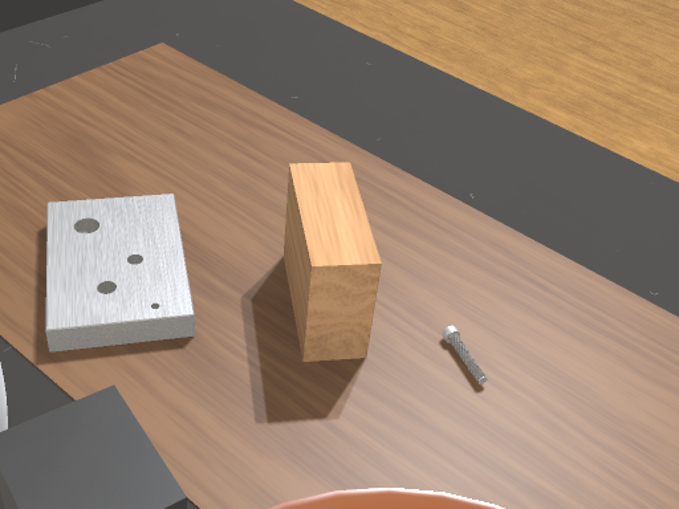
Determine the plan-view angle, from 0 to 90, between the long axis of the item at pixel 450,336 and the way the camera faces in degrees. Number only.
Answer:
27
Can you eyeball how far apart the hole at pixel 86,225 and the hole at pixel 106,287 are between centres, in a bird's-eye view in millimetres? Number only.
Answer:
48
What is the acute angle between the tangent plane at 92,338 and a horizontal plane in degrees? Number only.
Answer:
90
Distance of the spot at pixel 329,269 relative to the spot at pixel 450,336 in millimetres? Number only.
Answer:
82
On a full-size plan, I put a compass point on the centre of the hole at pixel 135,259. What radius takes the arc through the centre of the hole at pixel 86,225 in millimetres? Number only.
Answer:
37
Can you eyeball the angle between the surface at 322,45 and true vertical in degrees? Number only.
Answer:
90
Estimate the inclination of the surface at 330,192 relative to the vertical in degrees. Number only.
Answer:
90
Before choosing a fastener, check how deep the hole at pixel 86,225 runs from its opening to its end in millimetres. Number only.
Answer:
7
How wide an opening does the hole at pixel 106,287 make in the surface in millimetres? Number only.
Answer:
9
